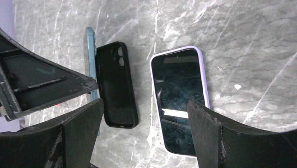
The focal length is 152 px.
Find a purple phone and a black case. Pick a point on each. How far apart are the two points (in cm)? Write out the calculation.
Purple phone: at (180, 101), depth ≈ 20.9 cm
Black case: at (117, 84), depth ≈ 27.0 cm
Gap in the image plane ≈ 10.3 cm
Depth gap = 27.0 − 20.9 = 6.1 cm
Total distance = √(gap in the image plane² + depth gap²) = √(10.3² + 6.1²) = 12.0 cm
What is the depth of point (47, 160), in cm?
7.0
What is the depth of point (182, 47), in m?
0.199
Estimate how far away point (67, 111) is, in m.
0.378
